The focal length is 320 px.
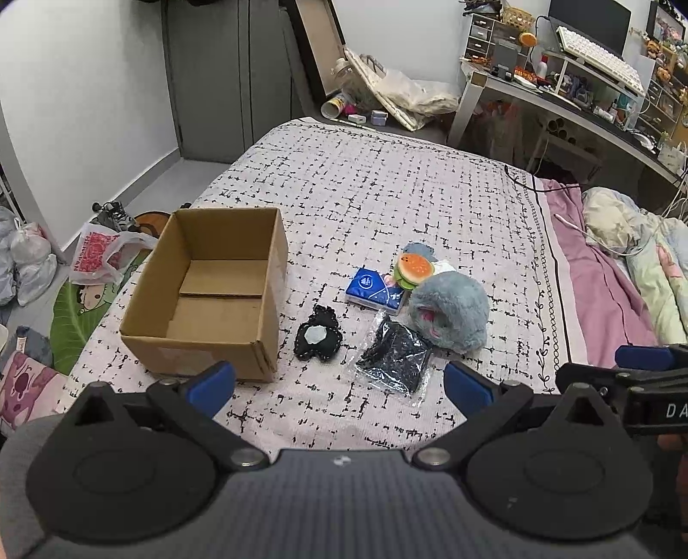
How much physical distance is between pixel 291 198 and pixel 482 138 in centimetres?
79.7

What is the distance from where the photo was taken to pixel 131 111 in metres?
1.067

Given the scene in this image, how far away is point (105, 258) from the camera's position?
88.2 cm

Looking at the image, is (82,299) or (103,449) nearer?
(103,449)

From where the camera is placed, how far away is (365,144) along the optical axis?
2.307 ft

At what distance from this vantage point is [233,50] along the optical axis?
3.463 feet

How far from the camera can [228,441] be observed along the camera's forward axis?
0.064 meters

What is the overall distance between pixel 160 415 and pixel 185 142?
1.824 metres

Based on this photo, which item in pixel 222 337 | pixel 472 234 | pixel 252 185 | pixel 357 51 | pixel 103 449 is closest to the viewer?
pixel 103 449

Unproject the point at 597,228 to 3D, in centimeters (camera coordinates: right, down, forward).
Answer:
(56.7, -13.1, 53.2)

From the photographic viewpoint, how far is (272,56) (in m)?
1.059

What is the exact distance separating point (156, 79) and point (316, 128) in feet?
3.611

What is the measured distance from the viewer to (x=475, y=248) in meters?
0.471

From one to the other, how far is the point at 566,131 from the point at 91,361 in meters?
1.390

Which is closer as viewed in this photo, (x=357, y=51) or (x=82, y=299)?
(x=82, y=299)

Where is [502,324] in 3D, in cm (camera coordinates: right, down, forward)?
(21.4, 4.8, 38.7)

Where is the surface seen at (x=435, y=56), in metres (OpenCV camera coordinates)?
(0.341, -0.841, 0.906)

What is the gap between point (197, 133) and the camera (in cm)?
142.8

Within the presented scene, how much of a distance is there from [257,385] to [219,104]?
1.449 metres

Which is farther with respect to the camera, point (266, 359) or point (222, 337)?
point (222, 337)

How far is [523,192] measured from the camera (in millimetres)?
641

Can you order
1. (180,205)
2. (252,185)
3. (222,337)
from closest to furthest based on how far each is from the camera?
(222,337) < (252,185) < (180,205)

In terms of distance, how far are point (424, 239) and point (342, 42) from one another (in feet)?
3.244
